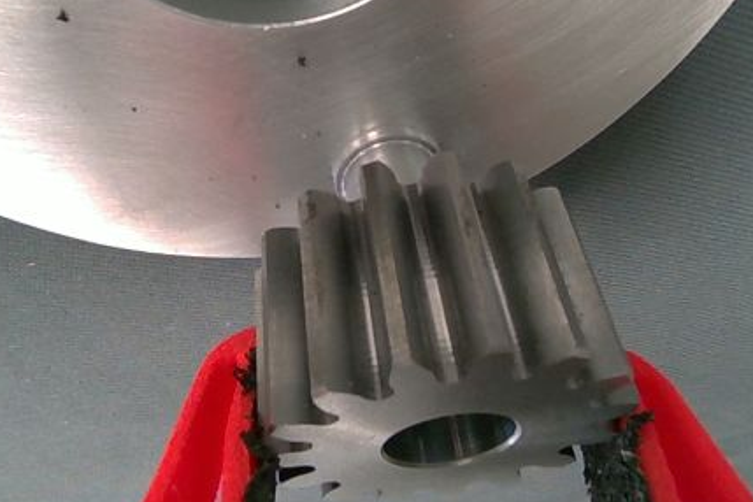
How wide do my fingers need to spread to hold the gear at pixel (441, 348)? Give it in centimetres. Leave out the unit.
3.6
